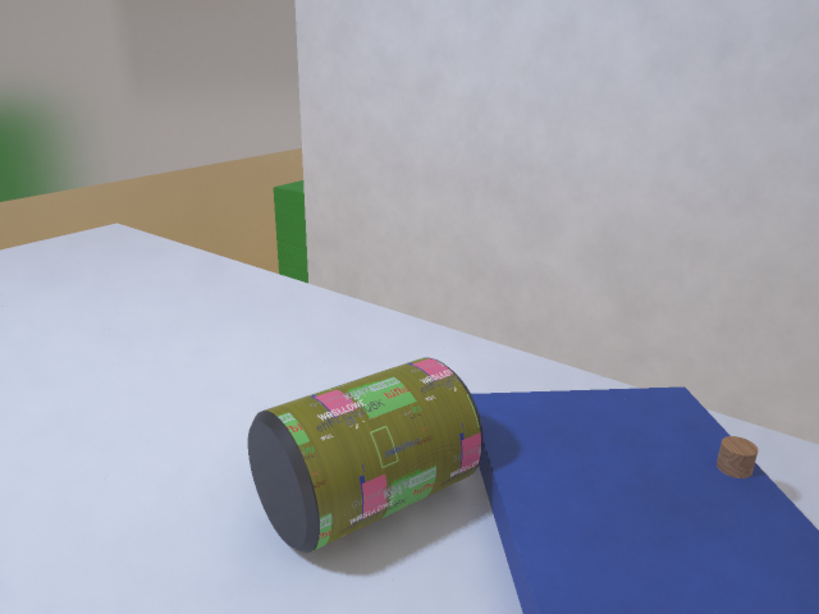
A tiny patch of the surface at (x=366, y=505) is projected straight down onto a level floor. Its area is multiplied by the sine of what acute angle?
~5 deg
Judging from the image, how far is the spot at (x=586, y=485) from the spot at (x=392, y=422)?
~4.5 in
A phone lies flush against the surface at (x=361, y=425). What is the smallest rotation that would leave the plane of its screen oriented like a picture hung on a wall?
~57 deg
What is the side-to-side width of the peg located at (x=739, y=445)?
~0.7 in
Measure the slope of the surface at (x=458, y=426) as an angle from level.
~62 deg
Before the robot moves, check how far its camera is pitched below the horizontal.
~23 deg
